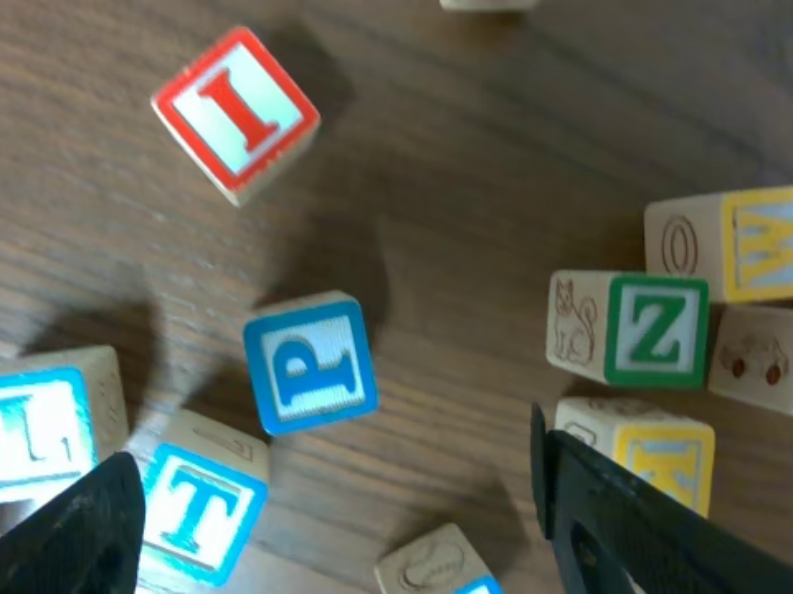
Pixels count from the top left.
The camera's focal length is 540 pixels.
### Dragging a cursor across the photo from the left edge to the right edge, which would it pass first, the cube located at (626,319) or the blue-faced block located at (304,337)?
the blue-faced block

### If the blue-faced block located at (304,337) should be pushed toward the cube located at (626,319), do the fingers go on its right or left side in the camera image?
left

